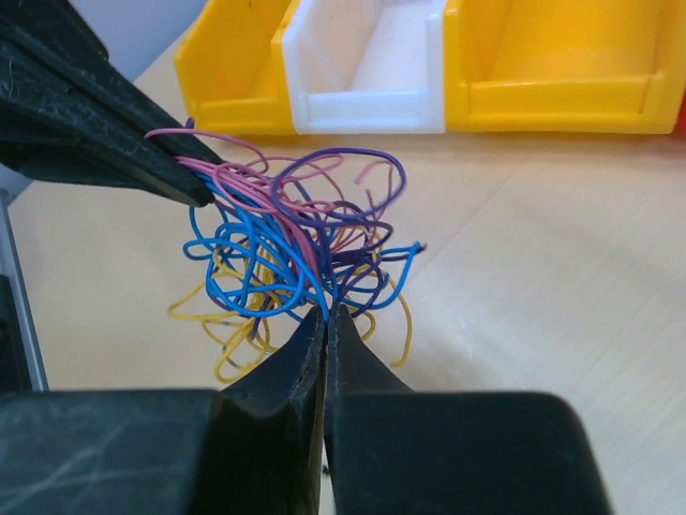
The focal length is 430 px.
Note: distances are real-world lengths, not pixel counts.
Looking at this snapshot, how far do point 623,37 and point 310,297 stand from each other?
28.2 cm

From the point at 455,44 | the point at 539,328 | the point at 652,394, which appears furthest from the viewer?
the point at 455,44

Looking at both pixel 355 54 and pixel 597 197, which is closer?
pixel 597 197

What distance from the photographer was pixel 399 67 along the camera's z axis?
35.0 centimetres

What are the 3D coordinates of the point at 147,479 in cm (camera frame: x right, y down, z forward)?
(-1.4, 1.6, 3.0)

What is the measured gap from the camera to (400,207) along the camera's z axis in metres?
0.291

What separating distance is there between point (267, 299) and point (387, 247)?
138 millimetres

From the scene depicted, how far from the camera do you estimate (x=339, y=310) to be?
13.5 cm

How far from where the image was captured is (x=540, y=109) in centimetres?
23.7

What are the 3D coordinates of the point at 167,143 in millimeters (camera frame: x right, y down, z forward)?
(-54, -36, 129)

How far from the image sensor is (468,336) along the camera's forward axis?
234mm

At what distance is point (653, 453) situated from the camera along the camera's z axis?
18.0 cm

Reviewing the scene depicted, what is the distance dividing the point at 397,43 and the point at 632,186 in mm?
228

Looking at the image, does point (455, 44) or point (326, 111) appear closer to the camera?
point (455, 44)

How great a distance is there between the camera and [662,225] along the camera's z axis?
21.7 centimetres

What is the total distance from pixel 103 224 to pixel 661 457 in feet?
1.577

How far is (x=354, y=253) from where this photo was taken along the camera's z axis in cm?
15.4
